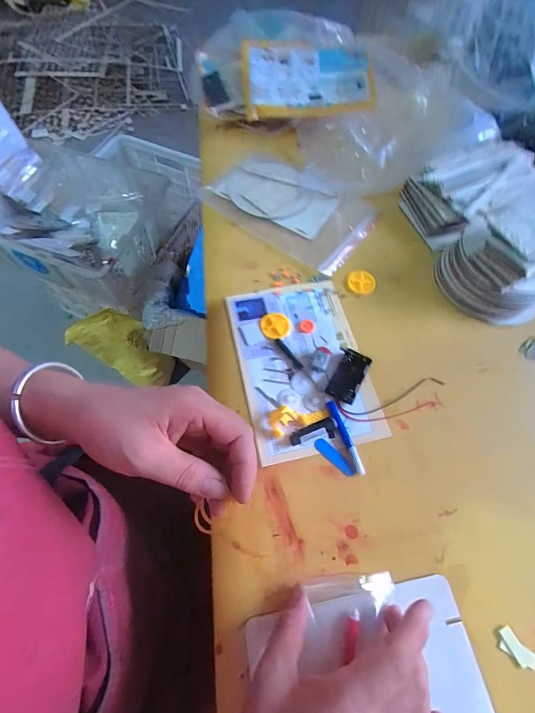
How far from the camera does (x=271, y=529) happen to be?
1.004 ft

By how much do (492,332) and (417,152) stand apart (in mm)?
296

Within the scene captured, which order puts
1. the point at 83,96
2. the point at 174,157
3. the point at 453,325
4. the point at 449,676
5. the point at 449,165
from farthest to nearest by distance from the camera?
the point at 83,96 > the point at 174,157 > the point at 449,165 > the point at 453,325 > the point at 449,676

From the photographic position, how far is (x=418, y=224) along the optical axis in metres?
0.475

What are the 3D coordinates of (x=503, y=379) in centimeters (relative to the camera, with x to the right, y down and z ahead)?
(26.5, 2.6, 37.4)

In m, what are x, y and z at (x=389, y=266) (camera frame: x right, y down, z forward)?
(0.163, -0.120, 0.442)

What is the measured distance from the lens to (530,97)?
49.8 cm

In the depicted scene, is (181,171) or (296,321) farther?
(181,171)

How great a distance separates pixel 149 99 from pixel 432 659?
2486 millimetres

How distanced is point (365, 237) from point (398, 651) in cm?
44.1

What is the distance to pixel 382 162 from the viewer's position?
503mm

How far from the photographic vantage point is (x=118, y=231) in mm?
920

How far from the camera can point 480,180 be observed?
17.78 inches

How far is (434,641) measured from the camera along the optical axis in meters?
0.271

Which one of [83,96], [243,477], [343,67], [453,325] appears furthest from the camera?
[83,96]

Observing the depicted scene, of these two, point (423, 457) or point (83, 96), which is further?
point (83, 96)

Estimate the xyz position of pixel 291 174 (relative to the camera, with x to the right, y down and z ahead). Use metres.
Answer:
(0.037, -0.275, 0.503)

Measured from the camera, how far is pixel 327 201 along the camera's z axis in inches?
19.00

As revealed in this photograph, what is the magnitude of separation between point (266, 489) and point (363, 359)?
0.571 ft

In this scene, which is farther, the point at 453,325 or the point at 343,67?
the point at 343,67

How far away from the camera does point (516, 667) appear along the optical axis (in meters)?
0.268

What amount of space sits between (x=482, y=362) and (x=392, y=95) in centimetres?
43.9

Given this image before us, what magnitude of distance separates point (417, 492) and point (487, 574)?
0.269ft
